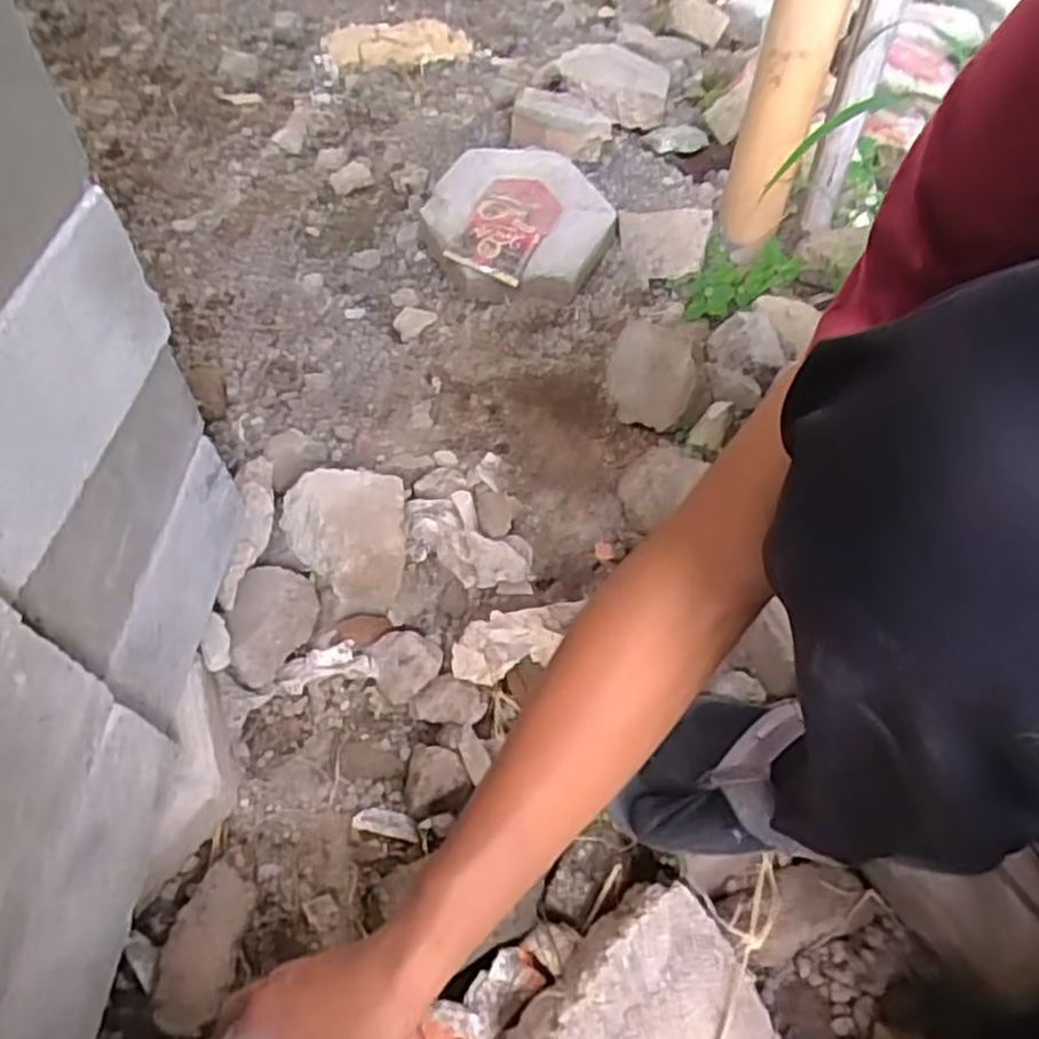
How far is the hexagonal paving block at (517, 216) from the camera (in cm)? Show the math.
Edges: (419, 225), (615, 225)
Physical size ≈ 23.2 cm
Size in the image = 615 - 419 = 196 px
Focal length ≈ 770 px
Depth = focal length · physical size / size in the image = 770 · 23.2 / 196 = 91.1 cm
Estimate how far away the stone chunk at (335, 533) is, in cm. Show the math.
Edges: (343, 470), (343, 615)
Physical size ≈ 12.1 cm
Size in the image = 615 - 470 = 145 px
Depth = focal length · physical size / size in the image = 770 · 12.1 / 145 = 64.3 cm
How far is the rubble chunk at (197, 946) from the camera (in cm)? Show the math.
Edges: (224, 857), (173, 1035)
Physical size ≈ 11.8 cm
Size in the image = √((224 - 173)² + (1035 - 857)²) = 185 px
Depth = focal length · physical size / size in the image = 770 · 11.8 / 185 = 49.1 cm
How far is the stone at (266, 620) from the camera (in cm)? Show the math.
Edges: (258, 566), (258, 689)
Physical size ≈ 10.3 cm
Size in the image = 689 - 566 = 123 px
Depth = focal length · physical size / size in the image = 770 · 10.3 / 123 = 64.5 cm
